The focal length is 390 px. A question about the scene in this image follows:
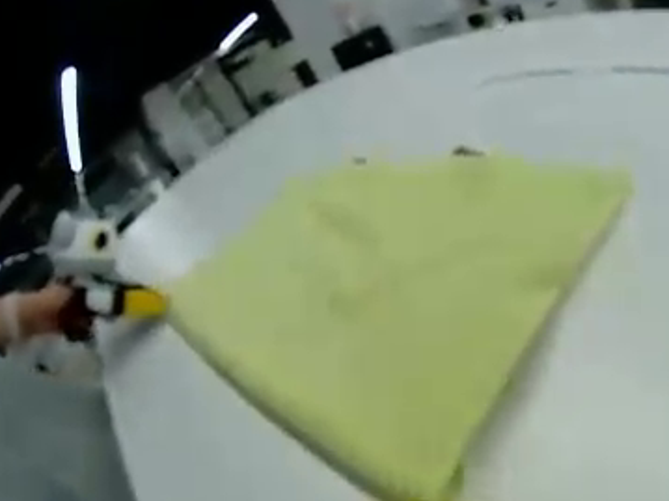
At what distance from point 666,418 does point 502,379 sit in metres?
0.061

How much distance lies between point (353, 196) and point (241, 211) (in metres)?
0.233

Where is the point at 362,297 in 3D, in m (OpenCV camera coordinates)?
(0.015, 0.024, 0.204)

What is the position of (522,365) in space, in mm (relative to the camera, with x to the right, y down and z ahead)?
(69, 42, 128)

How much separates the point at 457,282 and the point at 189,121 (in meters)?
6.106

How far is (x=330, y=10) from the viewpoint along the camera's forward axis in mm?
2688

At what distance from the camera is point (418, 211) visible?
9.62 inches

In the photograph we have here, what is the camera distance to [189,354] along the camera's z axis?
288 mm

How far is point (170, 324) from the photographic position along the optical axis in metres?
0.359

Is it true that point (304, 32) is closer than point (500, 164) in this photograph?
No

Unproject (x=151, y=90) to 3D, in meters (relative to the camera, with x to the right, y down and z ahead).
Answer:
(-2.757, -2.408, 4.977)

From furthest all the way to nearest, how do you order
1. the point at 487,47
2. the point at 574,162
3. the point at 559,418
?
the point at 487,47
the point at 574,162
the point at 559,418

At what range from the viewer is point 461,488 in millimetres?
105

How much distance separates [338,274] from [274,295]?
0.185 feet

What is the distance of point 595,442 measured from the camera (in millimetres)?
91

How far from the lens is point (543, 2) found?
1734 mm

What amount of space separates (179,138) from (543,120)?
5987mm

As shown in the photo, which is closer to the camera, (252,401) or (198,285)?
(252,401)

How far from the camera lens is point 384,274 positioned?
0.681ft

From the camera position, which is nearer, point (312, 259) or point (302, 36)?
point (312, 259)

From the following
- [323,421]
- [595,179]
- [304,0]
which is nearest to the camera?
[323,421]

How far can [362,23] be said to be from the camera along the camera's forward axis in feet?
8.569

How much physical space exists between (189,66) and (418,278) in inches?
236.54
